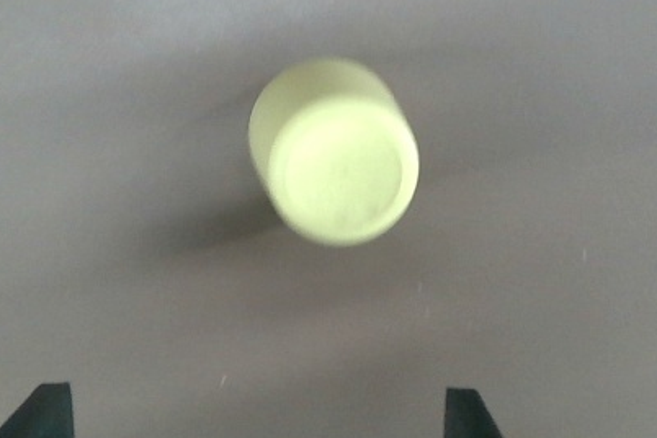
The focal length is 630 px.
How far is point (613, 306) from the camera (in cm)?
34.2
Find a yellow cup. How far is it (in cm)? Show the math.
Location: (329, 134)
Edge pixels: (265, 185), (404, 116)
Size in the image = sqrt((404 - 265)**2 + (185 - 116)**2) = 155 px
Real size ~ 5.7 cm
Depth = focal length * real size / size in the image = 630 * 5.7 / 155 = 23.2 cm
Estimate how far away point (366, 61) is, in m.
0.306
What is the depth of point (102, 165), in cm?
30.9
